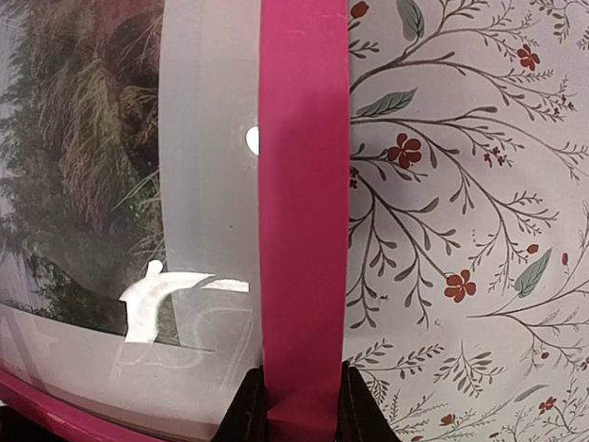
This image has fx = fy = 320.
Input: Need depth of the pink strip located at [302, 181] from the camera. Use m. No need to be exact.
Output: 0.08
Input: What distance separates point [113, 380] from the camera (m)? No need to be exact.
Output: 0.11
Input: In the actual world, point [499, 51] is how far from the pink strip located at [302, 181] (m)? No need to be exact.
Output: 0.13
Input: Find the depth of point [313, 62]. Use m. No need to be exact.
Output: 0.07
